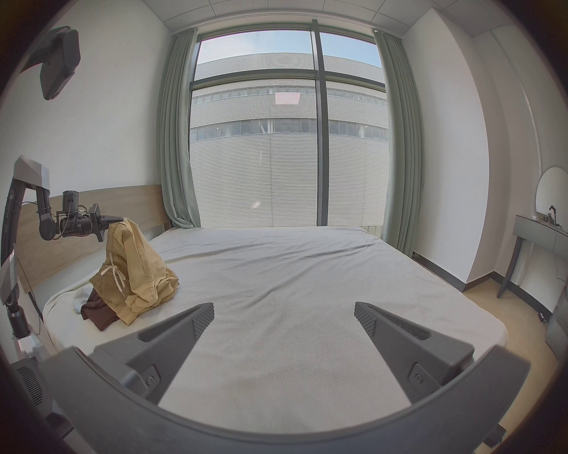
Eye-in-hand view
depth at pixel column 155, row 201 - 1.20 m.
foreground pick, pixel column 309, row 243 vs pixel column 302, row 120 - Pixel column 309, row 243.
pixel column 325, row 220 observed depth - 1.48 m.
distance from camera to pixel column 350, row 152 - 1.34 m.
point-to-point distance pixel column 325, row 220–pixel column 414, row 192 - 0.99 m.
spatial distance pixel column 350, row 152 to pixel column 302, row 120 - 0.58 m.
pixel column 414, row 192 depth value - 1.25 m.
